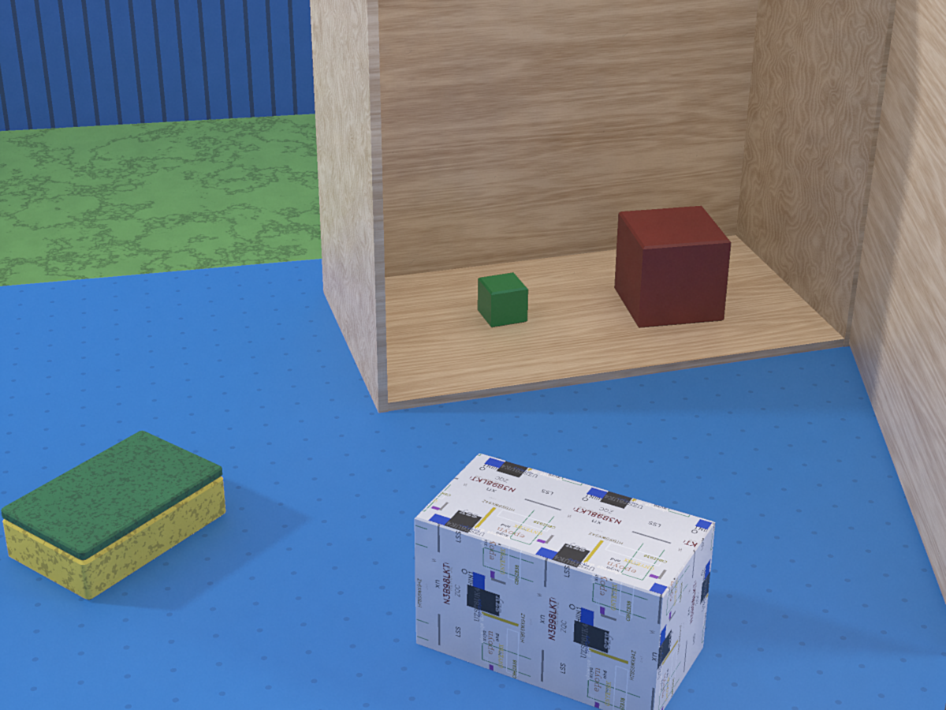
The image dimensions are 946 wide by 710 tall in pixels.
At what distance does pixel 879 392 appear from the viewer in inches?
37.28

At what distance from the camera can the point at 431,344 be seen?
1.03m

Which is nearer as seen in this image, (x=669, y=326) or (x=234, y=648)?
(x=234, y=648)

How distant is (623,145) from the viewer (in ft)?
3.67

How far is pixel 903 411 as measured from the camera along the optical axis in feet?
2.91

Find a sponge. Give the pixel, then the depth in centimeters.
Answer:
(113, 513), 80.9 centimeters

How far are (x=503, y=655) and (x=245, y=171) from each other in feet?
9.38

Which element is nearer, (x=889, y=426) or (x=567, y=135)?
(x=889, y=426)

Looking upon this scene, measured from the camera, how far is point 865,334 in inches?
38.85

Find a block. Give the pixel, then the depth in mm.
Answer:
[502, 300], 1038 mm

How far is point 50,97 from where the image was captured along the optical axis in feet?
12.12

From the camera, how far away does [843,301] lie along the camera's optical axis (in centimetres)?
103.1

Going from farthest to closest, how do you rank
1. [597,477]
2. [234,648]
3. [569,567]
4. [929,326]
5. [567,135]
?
[567,135]
[597,477]
[929,326]
[234,648]
[569,567]

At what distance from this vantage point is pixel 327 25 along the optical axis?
957 mm

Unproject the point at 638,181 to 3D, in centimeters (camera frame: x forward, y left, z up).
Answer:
(113.6, -12.1, 12.7)

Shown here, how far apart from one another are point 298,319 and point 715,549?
1.198 ft

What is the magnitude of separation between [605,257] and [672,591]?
0.49 meters

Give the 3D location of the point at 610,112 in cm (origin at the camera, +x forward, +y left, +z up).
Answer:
(110.3, -9.8, 17.2)

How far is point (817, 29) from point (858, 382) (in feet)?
0.76
